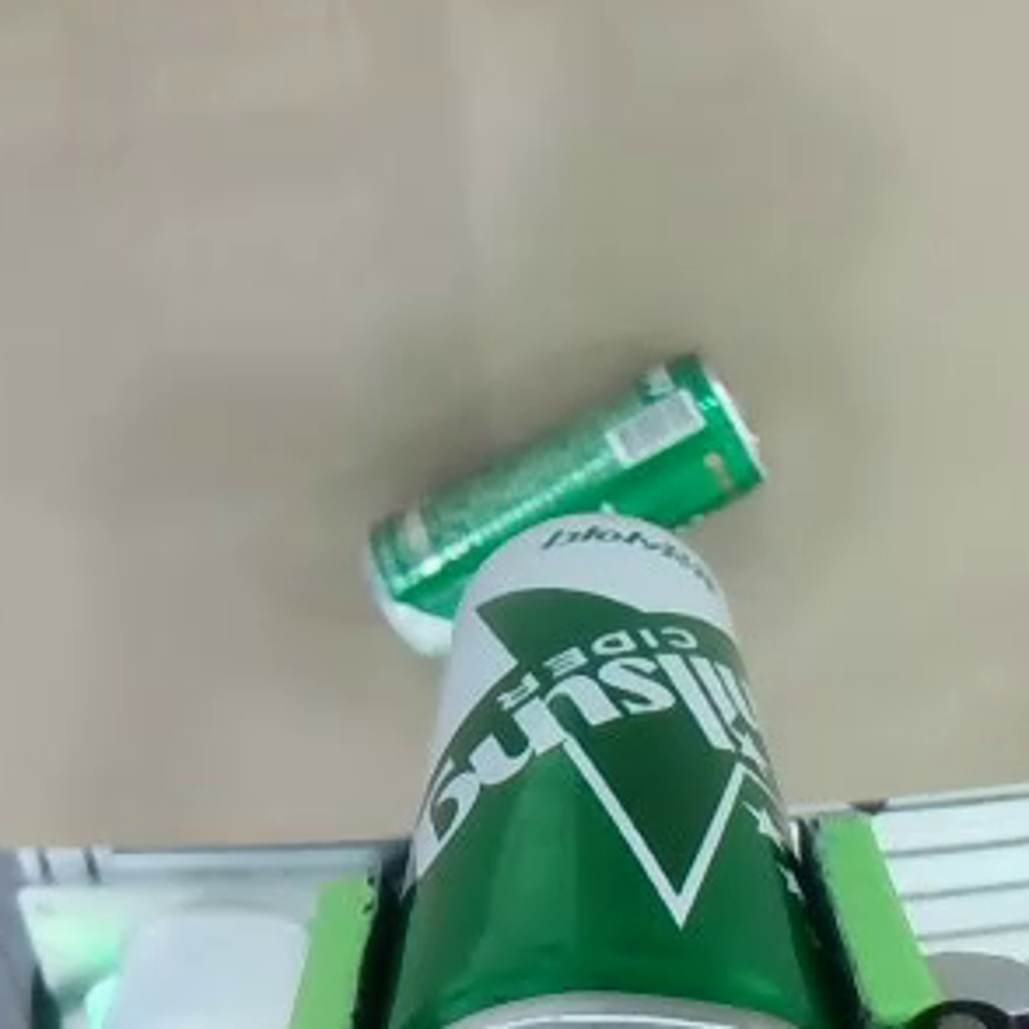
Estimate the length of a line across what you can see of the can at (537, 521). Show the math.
Physical size: about 13.6 cm
Edge pixels: (382, 609), (736, 410)
Apparent size = sqrt((736 - 382)^2 + (609 - 410)^2) = 406 px
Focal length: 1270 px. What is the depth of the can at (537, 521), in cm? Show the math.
Distance from the camera = focal length * physical size / apparent size = 1270 * 13.6 / 406 = 42.5 cm
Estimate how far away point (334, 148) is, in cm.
40.6
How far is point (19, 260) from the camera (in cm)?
40.6
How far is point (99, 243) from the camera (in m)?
0.407
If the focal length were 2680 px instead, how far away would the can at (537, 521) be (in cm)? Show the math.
Distance from the camera = focal length * physical size / apparent size = 2680 * 13.6 / 406 = 89.8 cm
